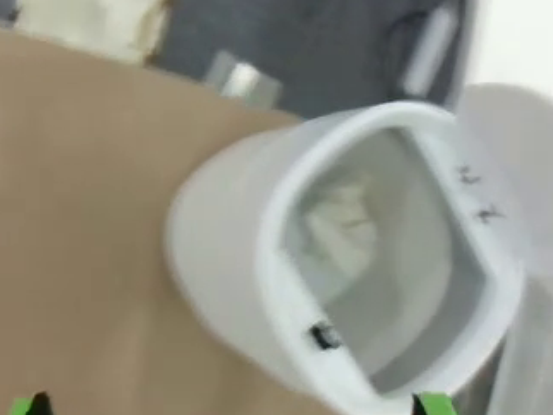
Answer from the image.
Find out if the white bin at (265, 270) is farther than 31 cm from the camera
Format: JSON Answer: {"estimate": false}
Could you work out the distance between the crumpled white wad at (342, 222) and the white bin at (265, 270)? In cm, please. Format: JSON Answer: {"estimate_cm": 15.3}
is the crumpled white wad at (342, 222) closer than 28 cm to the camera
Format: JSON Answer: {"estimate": false}
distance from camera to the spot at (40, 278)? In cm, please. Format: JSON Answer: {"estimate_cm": 32.5}
